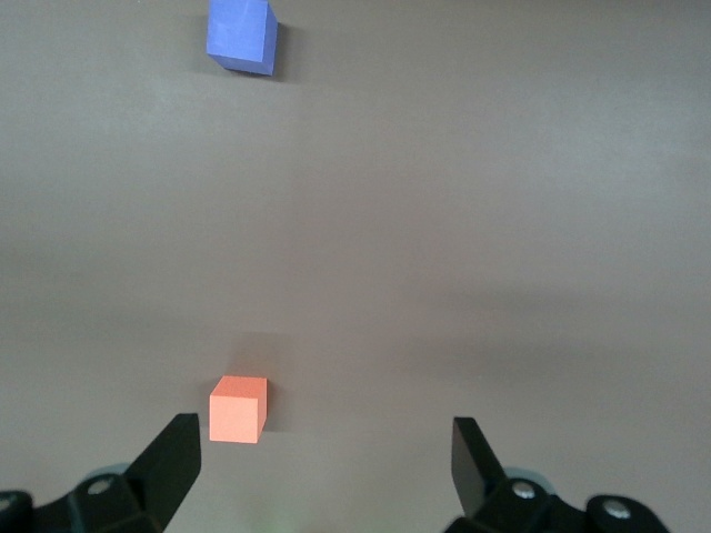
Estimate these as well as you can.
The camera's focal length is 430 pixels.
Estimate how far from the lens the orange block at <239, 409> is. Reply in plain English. The camera is separated from the orange block at <239, 409> by 0.538 m.
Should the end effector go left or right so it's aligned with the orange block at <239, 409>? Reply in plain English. Measured against the claw, the orange block at <239, 409> lies left.
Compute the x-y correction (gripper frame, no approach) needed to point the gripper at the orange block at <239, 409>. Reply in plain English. To center the orange block at <239, 409> on the tool axis, the gripper moves 0.135 m left and 0.160 m down.
